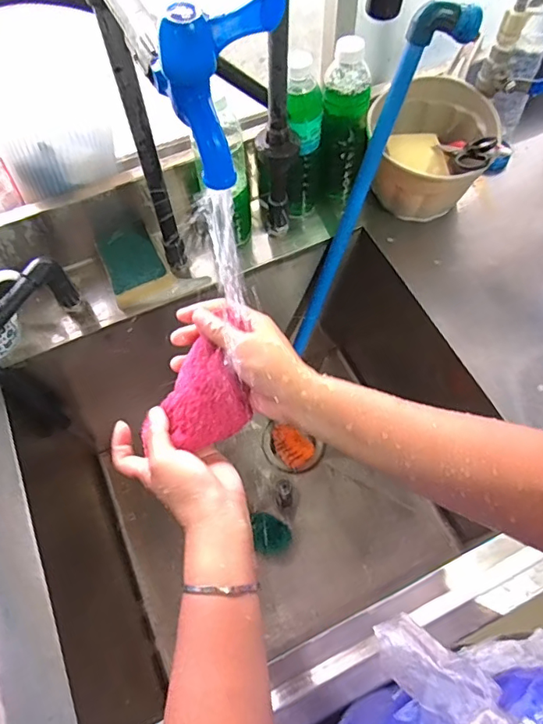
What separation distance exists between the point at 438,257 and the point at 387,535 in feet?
1.548

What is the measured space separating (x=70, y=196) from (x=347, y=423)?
1.543ft

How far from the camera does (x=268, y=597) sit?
0.809 m

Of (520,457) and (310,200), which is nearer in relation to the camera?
(520,457)

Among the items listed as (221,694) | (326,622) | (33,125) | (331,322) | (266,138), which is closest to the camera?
(221,694)

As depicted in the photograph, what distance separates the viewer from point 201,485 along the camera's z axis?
1.269ft

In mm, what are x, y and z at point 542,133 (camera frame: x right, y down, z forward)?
(468, -395, 846)

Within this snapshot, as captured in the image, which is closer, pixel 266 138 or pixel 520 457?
pixel 520 457

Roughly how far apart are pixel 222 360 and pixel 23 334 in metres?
0.360

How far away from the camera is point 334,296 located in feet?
3.088

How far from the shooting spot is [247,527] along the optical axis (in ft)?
1.279

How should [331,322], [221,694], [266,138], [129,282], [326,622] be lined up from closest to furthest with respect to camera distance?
[221,694], [266,138], [129,282], [326,622], [331,322]

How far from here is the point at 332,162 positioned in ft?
2.171

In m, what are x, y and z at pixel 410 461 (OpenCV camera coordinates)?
(0.105, 0.075, 0.371)

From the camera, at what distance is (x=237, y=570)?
369 mm

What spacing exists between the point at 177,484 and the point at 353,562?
21.68 inches

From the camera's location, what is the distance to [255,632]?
352 millimetres

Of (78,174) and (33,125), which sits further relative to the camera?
(33,125)

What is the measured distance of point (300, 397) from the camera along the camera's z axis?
0.395 m

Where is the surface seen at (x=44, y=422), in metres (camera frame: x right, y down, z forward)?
(-0.320, 0.085, 0.691)

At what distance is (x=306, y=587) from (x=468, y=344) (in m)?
0.488

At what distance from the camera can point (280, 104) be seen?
20.59 inches

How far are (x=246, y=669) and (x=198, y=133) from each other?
1.138 ft
